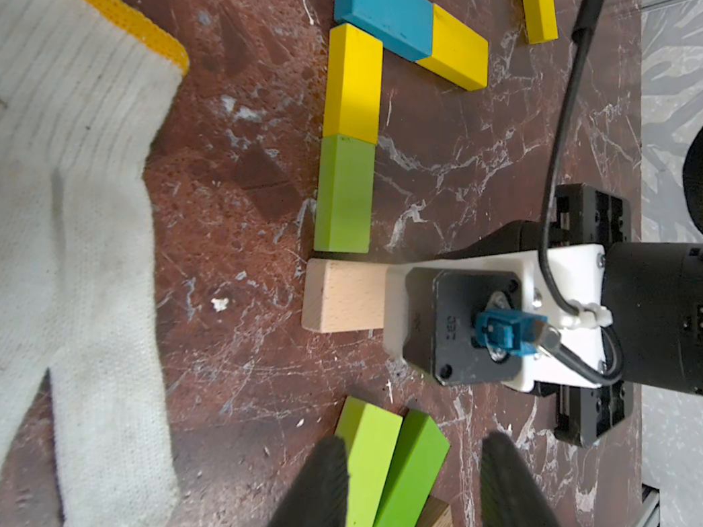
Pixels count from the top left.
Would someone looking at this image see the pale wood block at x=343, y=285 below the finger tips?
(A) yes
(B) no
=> B
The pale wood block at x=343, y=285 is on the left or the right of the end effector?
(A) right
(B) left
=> B
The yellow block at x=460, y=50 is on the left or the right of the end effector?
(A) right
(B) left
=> A
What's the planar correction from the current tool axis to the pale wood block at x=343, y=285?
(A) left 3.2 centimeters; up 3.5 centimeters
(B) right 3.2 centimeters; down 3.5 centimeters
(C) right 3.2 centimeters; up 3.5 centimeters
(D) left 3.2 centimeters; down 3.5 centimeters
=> D
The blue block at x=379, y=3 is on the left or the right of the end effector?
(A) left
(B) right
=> A
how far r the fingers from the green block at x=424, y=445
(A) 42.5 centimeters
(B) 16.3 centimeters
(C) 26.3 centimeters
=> B
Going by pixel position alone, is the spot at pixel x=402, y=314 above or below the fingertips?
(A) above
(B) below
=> A
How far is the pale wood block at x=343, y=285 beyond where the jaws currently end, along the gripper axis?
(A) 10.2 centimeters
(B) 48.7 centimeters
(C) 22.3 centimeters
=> A
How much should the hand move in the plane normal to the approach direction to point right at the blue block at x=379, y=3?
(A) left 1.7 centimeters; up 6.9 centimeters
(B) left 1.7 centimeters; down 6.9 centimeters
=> A
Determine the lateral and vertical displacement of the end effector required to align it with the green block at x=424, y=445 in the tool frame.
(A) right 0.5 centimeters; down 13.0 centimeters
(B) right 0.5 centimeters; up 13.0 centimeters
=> A
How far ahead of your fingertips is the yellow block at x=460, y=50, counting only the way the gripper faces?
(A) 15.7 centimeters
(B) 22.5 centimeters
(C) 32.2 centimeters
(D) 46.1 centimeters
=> B
